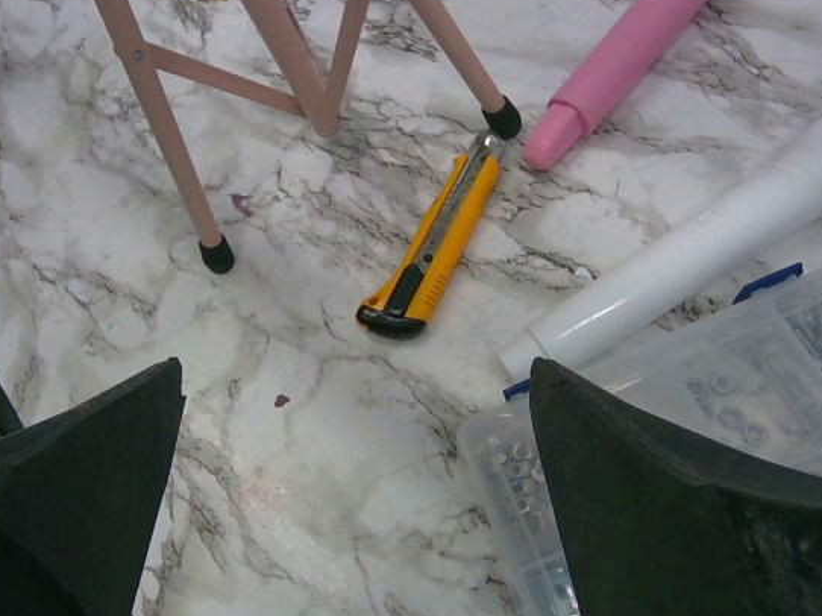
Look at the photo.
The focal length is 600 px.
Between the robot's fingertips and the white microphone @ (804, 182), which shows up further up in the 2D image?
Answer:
The white microphone @ (804, 182).
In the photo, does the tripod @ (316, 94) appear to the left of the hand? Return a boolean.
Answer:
True
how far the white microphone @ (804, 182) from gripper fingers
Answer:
25.9 cm.
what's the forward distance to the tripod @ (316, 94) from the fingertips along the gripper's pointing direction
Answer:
23.5 cm.
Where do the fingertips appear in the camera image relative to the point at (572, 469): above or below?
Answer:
Above.
